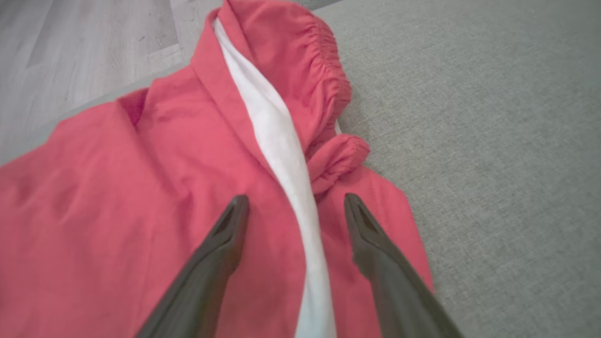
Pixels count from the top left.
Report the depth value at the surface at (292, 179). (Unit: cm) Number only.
9.5
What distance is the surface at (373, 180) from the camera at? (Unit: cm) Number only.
13.1
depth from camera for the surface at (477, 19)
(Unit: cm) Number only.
21.2
